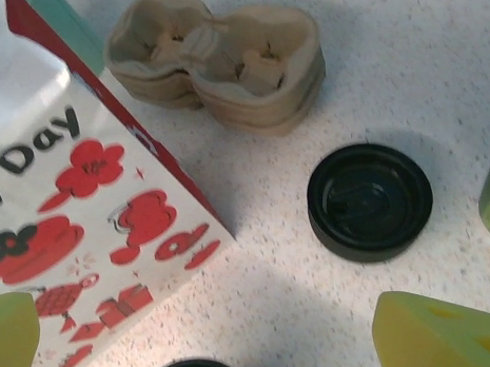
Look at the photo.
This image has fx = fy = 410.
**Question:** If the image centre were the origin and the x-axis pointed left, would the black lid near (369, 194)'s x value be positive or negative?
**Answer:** negative

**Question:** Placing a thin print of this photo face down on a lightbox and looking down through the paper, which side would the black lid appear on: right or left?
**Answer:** left

